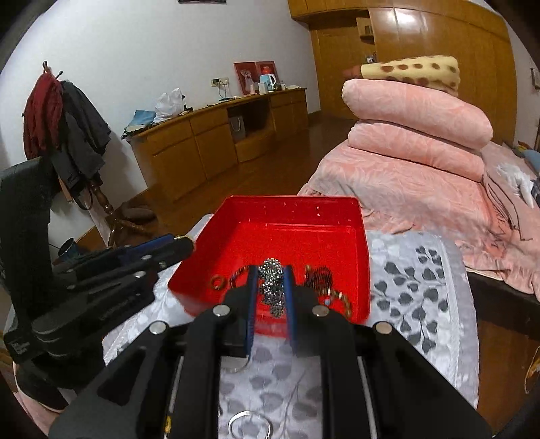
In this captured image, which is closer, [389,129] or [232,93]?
[389,129]

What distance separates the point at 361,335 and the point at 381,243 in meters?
0.303

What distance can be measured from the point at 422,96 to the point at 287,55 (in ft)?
9.398

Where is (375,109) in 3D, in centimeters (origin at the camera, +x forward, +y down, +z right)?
(63.5, -42.8, 40.0)

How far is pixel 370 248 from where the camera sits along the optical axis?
32.3cm

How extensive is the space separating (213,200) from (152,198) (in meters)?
0.716

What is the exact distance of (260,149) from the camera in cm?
197.6

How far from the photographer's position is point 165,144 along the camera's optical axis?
50.71 inches

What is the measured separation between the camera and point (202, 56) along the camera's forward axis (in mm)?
1561

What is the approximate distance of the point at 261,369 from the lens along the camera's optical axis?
202 millimetres

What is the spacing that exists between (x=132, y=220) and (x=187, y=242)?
5.156ft

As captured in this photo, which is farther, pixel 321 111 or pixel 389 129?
pixel 321 111

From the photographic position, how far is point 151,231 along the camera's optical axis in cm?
136.0

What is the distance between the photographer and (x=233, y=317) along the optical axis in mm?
77

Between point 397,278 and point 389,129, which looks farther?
point 389,129

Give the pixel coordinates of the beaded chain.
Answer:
(273, 280)

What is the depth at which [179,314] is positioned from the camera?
0.275 metres

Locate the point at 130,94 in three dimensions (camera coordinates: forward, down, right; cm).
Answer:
(121.5, -108.8, -120.0)
